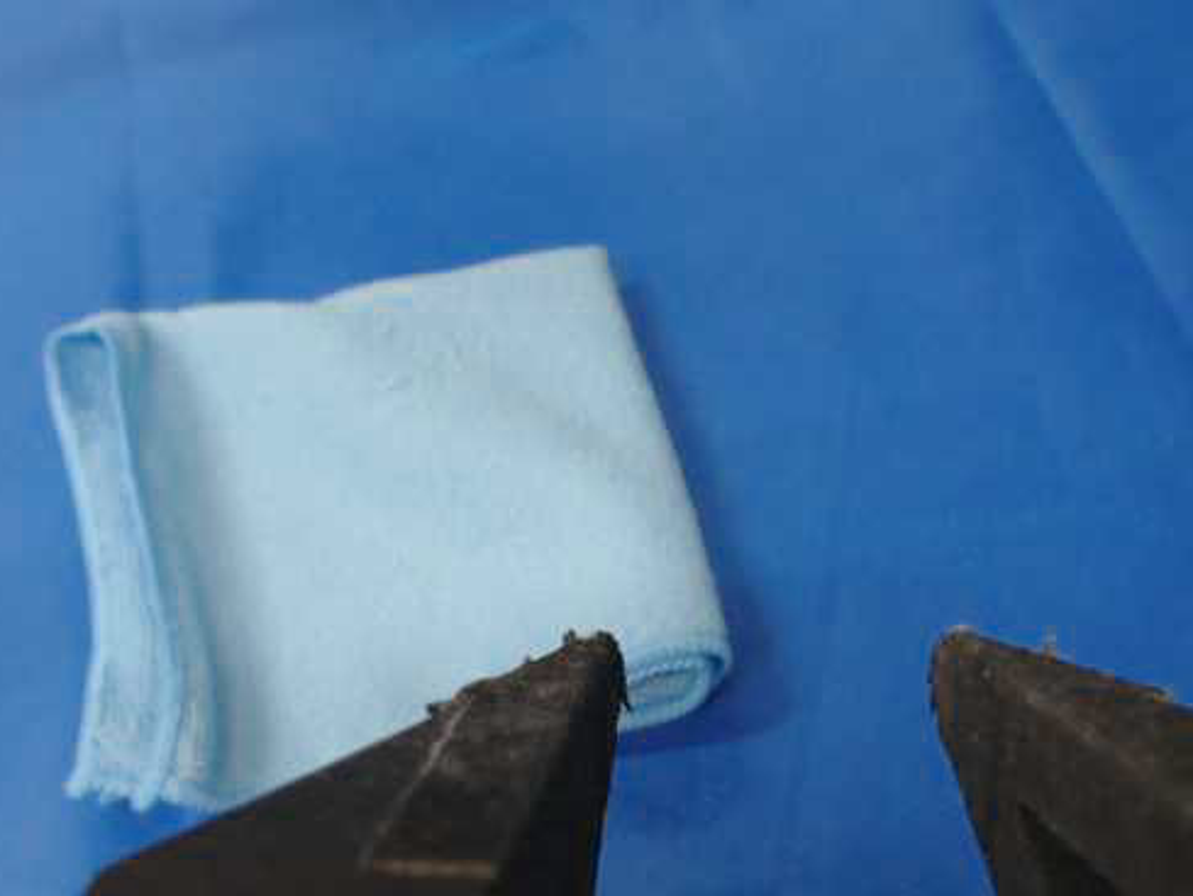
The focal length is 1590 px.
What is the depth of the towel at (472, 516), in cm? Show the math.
Actual size ≈ 14.2 cm
Edge pixels: (85, 571), (684, 487)
Size in the image = sqrt((684 - 85)^2 + (571 - 487)^2) = 605 px
Depth = focal length * actual size / size in the image = 1590 * 14.2 / 605 = 37.3 cm
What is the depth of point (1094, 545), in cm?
37.7
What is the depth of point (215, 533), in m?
0.385
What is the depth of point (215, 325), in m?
0.407
